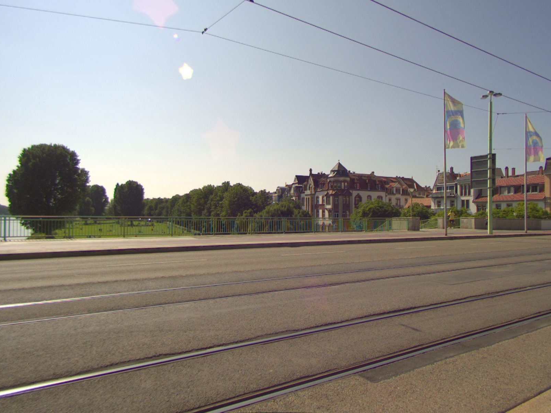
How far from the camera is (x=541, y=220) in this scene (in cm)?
3789

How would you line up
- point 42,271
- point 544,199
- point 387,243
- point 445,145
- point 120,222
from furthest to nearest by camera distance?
point 544,199 → point 445,145 → point 120,222 → point 387,243 → point 42,271

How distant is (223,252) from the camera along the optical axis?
1238 centimetres

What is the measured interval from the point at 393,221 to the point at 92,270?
89.9 ft

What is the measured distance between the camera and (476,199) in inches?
2536

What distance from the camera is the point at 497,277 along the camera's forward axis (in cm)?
733

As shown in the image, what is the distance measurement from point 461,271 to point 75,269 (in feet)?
30.6

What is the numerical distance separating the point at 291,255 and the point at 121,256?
221 inches

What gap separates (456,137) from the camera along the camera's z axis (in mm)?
23352

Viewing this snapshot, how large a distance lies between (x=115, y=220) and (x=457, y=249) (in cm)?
1631

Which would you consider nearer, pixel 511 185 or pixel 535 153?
pixel 535 153

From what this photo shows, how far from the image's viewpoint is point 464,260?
32.5ft

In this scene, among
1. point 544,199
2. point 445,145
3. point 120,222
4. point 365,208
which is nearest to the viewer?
point 120,222

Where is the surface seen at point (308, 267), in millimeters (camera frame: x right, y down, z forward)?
(814, 1447, 8270)

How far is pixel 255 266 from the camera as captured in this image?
844 centimetres

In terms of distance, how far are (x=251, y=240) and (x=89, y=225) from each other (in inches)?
328

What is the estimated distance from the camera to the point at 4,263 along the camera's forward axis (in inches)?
383

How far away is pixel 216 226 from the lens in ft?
67.0

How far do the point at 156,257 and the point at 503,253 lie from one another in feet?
39.3

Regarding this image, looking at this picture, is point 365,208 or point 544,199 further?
point 365,208

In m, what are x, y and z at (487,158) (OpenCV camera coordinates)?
(16.69, -3.64, 26.50)

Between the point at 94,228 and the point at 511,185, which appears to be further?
the point at 511,185

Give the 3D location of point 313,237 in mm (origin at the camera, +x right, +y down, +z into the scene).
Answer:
(2055, 1592, 18222)
